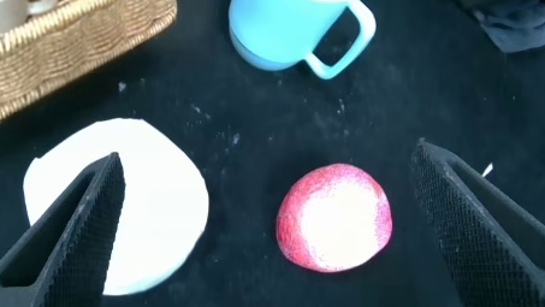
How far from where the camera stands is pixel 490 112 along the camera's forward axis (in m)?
0.387

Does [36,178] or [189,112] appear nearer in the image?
[36,178]

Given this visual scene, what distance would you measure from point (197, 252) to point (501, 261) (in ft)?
0.641

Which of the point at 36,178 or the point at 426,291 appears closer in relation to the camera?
the point at 36,178

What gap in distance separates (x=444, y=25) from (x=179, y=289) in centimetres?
35.5

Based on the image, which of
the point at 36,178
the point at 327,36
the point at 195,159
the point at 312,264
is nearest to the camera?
the point at 36,178

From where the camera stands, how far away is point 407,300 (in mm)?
287

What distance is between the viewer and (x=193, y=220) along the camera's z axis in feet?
0.742

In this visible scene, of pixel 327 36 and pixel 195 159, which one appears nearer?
pixel 195 159

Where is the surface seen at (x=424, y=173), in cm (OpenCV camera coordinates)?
(4.3, 0.6, 11.6)

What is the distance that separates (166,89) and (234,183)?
0.086 m

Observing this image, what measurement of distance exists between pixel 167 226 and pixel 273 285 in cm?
8.6

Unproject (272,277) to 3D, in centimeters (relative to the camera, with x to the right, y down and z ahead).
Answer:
(0.0, 8.4, 26.0)

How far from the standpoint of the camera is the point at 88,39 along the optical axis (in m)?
0.240

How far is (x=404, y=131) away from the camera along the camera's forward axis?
1.125ft

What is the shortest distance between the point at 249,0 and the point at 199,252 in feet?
0.558

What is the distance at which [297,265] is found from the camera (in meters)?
0.269

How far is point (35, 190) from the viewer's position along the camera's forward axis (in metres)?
0.204

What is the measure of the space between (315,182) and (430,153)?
0.127m

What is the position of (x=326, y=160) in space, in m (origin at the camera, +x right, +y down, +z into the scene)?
(0.041, 0.006, 0.306)

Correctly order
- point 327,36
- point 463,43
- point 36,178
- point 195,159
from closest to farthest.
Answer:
point 36,178
point 195,159
point 327,36
point 463,43

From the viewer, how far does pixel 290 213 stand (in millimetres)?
240

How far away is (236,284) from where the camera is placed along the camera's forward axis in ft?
0.821
